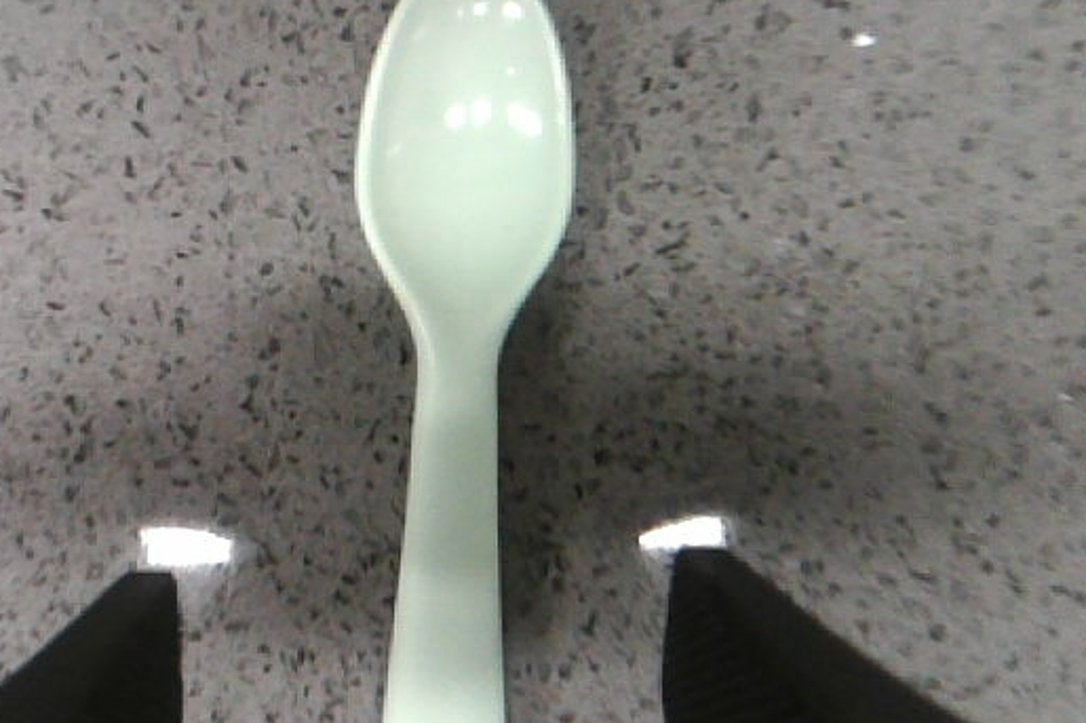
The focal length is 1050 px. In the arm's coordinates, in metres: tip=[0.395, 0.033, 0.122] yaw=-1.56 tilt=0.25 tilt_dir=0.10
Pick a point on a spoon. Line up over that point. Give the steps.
Spoon: pixel (467, 114)
Going straight down, the gripper lands at: (419, 516)
Offset right in the image ~ 0.007 m
Offset up in the image ~ 0.063 m
Image right, in the arm's axes = (cos(yaw), sin(yaw)) = (cos(-1.56), sin(-1.56)) = (0.011, -1.000)
Image up, in the arm's axes = (-sin(yaw), cos(yaw)) = (1.000, 0.011)
Move = offset right * image right + offset up * image up = 0.007 * (0.011, -1.000) + 0.063 * (1.000, 0.011) = (0.063, -0.006) m
Target = tip + move = (0.395, 0.033) + (0.063, -0.006) = (0.458, 0.027) m
Distance to move = sqrt(0.063**2 + (-0.006)**2) = 0.063 m
Lined up already (within 0.02 m)? 0.063 >= 0.02, so no
